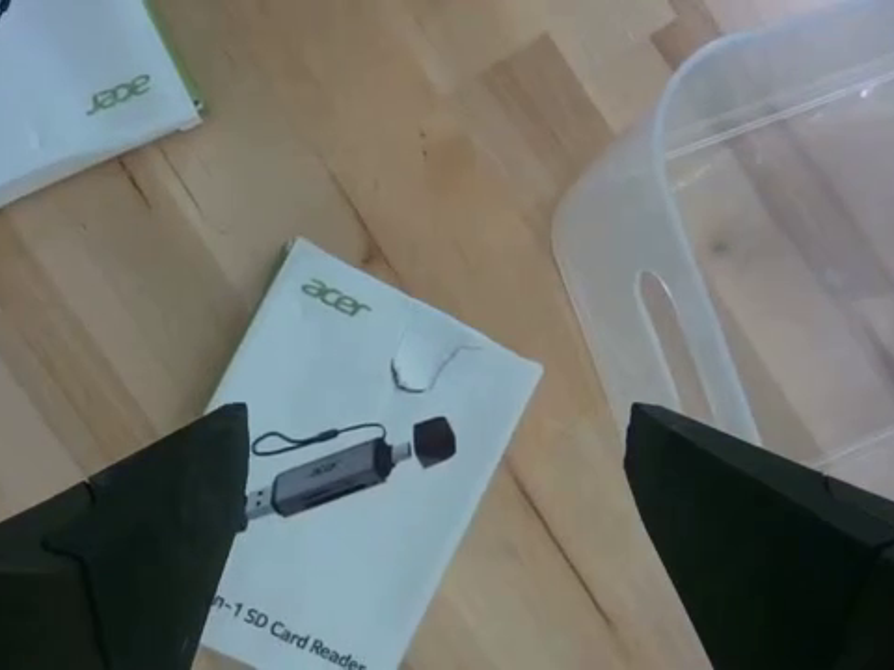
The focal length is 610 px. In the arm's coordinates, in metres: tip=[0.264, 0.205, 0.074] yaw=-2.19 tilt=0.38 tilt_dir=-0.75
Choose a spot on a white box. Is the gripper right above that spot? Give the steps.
White box: at (71, 93)
Where the gripper would land: (417, 403)
Gap right in the image ≈ -0.099 m
Gap up in the image ≈ 0.089 m
Image right, in the arm's axes = (cos(yaw), sin(yaw)) = (cos(-2.19), sin(-2.19)) = (-0.580, -0.814)
Image up, in the arm's axes = (-sin(yaw), cos(yaw)) = (0.814, -0.580)
Move = gap right × image right + gap up × image up = -0.099 × (-0.580, -0.814) + 0.089 × (0.814, -0.580) = (0.130, 0.029) m
Goal = tip + move = (0.264, 0.205) + (0.130, 0.029) = (0.394, 0.234) m
Length of the move = √(0.130² + 0.029²) = 0.133 m
Lined up (within 0.02 m)? 0.133 ≥ 0.02, so no
